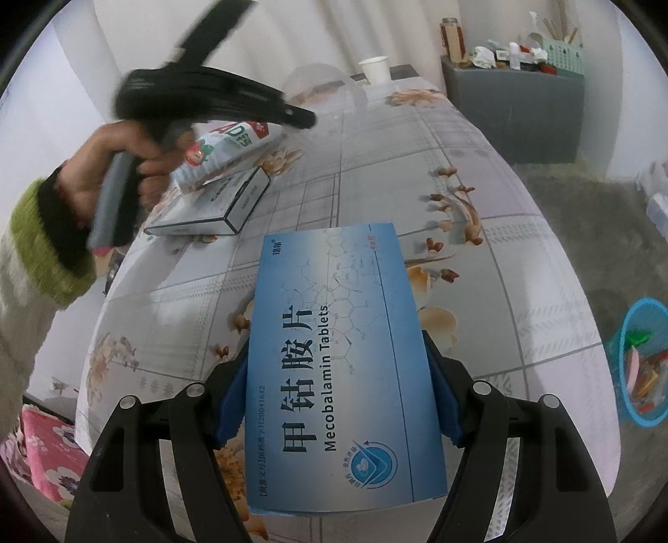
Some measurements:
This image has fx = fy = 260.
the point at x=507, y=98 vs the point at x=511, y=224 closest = The point at x=511, y=224.
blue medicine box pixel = x=342, y=359
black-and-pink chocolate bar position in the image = Not in view.
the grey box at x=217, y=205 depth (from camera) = 23cm.
